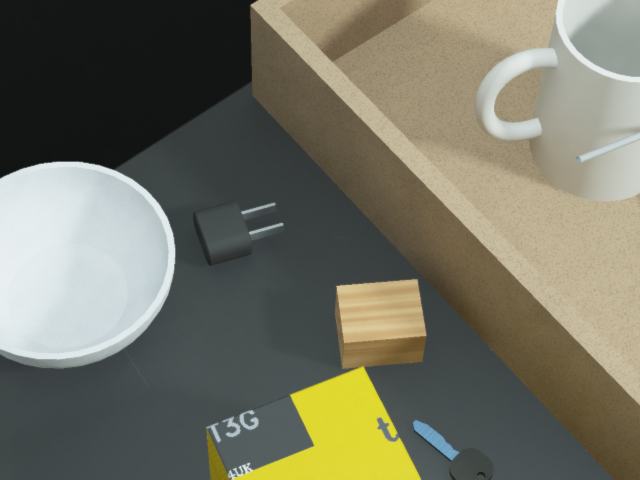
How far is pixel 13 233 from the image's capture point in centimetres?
83.6

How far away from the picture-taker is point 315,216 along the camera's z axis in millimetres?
861

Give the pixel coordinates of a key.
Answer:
(461, 460)

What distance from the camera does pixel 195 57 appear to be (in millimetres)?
1310

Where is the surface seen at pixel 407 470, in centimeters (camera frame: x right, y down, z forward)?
(3.7, 9.8, 71.2)

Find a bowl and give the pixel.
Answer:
[78, 263]

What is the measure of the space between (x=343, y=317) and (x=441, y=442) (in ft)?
0.25

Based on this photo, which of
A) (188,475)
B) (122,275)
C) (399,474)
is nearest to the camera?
(399,474)

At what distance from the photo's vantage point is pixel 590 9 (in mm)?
840

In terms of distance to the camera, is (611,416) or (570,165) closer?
(611,416)

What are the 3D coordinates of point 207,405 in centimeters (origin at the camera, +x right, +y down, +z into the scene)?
(-5.4, 7.9, 80.3)

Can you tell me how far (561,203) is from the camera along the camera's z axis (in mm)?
865

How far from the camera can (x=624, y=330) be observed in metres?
0.83

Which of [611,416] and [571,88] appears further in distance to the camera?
[571,88]

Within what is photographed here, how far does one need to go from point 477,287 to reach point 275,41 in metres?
0.16

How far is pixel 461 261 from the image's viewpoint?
0.80 metres

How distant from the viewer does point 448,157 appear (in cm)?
87.9

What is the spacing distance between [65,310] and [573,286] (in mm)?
252

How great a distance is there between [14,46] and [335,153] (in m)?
0.38
